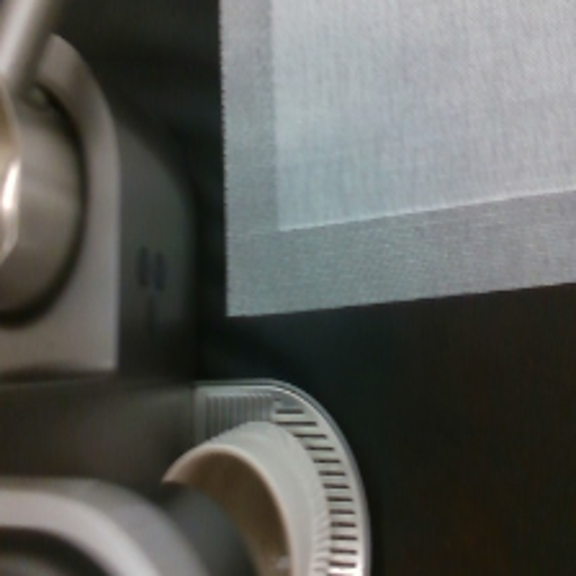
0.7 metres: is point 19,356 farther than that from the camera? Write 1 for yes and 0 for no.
0
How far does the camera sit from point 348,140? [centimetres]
47.0 centimetres
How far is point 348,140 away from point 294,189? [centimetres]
4.7 centimetres
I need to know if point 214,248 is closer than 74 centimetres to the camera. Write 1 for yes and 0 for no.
1
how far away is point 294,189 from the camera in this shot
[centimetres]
47.6 centimetres
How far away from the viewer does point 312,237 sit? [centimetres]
47.1 centimetres
